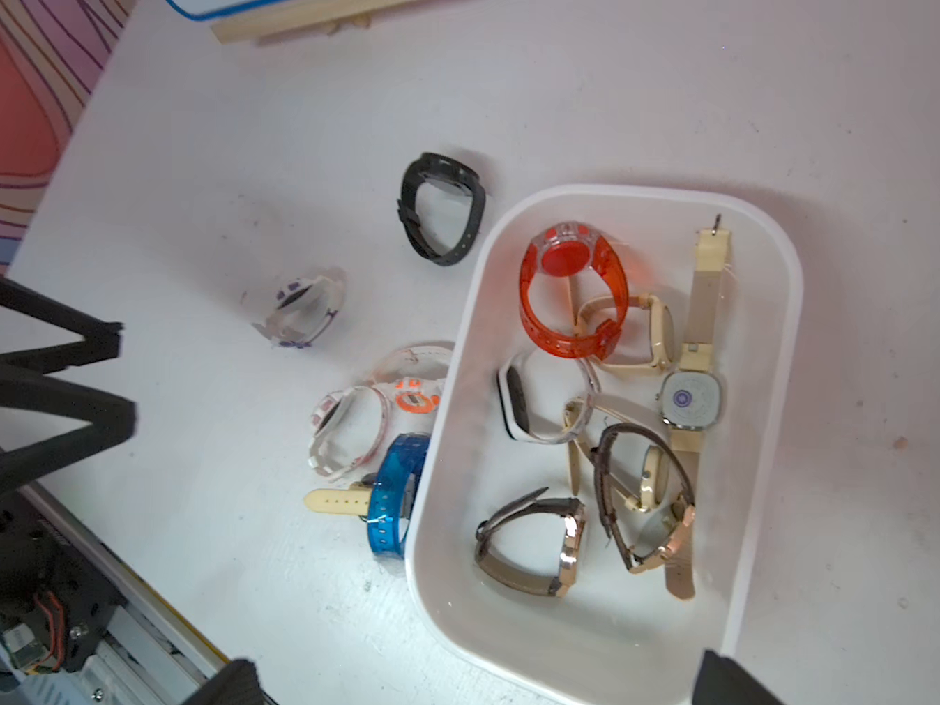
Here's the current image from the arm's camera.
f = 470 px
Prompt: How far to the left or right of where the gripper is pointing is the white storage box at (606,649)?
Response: Right by 0.068 metres.

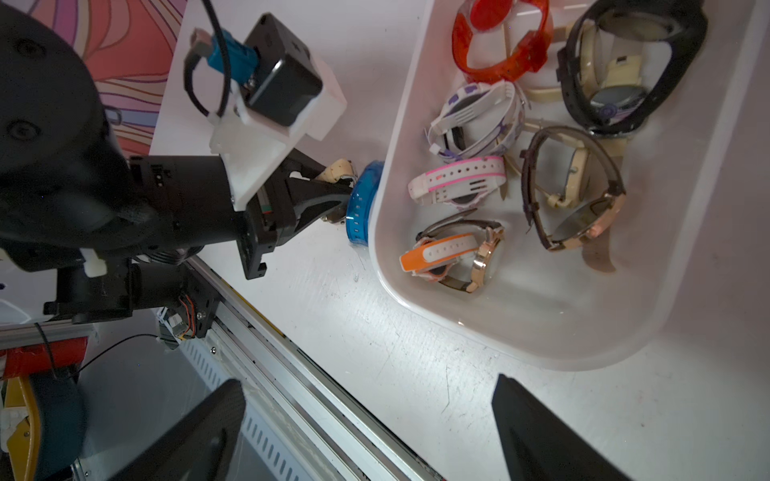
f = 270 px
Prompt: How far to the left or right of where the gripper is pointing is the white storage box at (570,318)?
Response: Right by 0.130 metres.

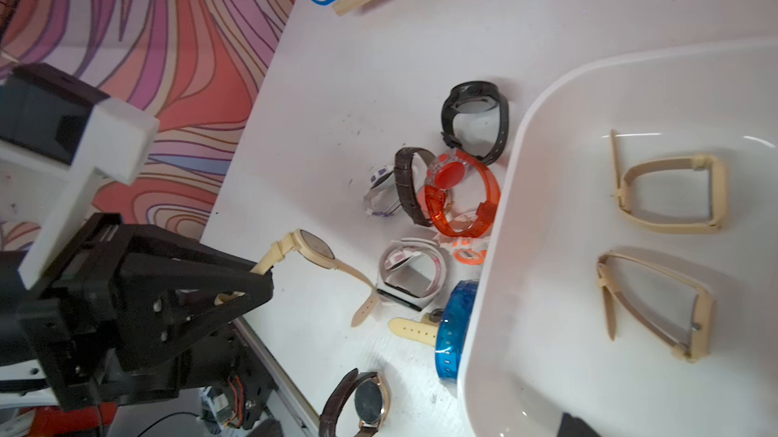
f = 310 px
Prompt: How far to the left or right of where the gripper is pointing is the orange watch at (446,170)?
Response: Right by 0.017 metres.

